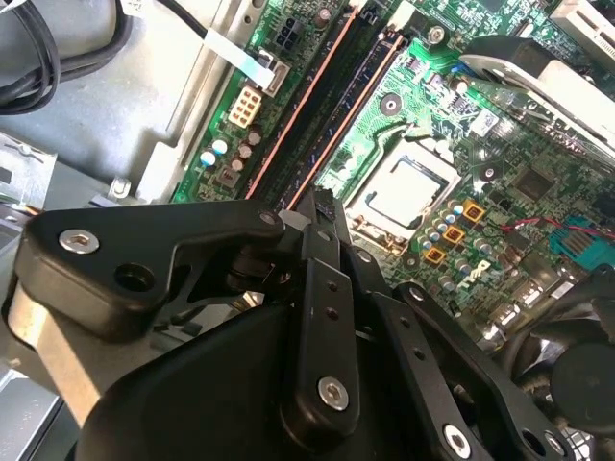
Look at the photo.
Give me the range from the camera to the point at (597, 373). 7 inches.
Can you measure the point at (453, 105) to the point at (516, 65)? 3 inches.
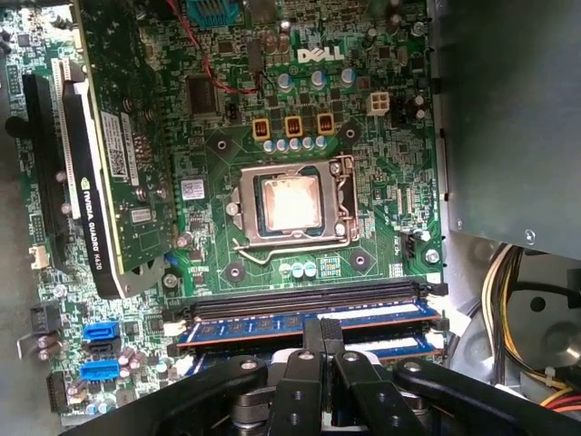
Give me the range from the camera to the point at (38, 183). 8 inches.
Can you measure the point at (234, 310) to the point at (146, 130)? 4 inches.
